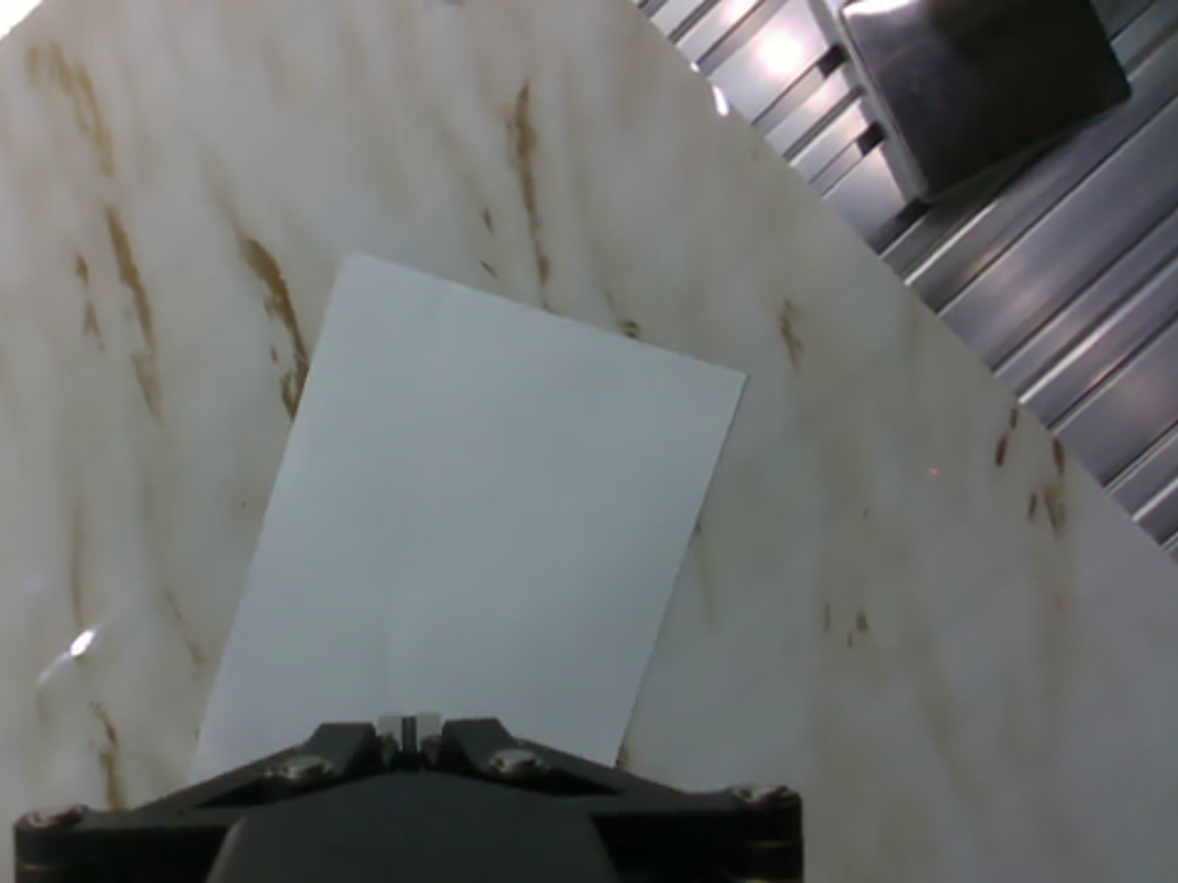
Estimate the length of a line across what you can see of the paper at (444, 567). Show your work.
Real span ~ 20.6 cm
Edges: (269, 513), (655, 634)
Apparent span = sqrt((655 - 269)**2 + (634 - 513)**2) = 405 px
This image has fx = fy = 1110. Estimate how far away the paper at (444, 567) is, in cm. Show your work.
Distance from the camera = focal length * real span / apparent span = 1110 * 20.6 / 405 = 56.5 cm
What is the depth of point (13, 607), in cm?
59.1
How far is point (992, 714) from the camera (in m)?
0.548
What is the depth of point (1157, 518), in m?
0.535
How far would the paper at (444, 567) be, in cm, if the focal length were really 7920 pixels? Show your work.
Distance from the camera = focal length * real span / apparent span = 7920 * 20.6 / 405 = 402.8 cm
